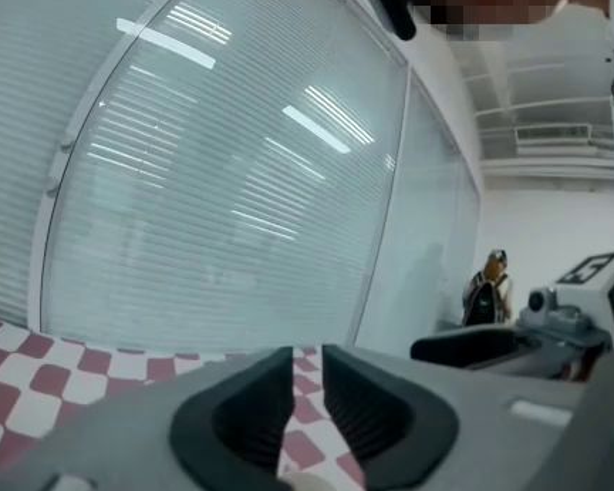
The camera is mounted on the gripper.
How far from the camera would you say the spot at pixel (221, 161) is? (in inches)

In this image, the depth of the spot at pixel (221, 161) is roughly 20.9 in.

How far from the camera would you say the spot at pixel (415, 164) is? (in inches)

In this image, the depth of the spot at pixel (415, 164) is roughly 45.5 in.

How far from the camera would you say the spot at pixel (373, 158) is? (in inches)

In this image, the depth of the spot at pixel (373, 158) is roughly 35.8 in.

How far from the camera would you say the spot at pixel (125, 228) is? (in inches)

In this image, the depth of the spot at pixel (125, 228) is roughly 16.0 in.

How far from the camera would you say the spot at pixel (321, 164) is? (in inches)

In this image, the depth of the spot at pixel (321, 164) is roughly 29.2 in.

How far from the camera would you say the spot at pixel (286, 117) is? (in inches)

In this image, the depth of the spot at pixel (286, 117) is roughly 25.0 in.

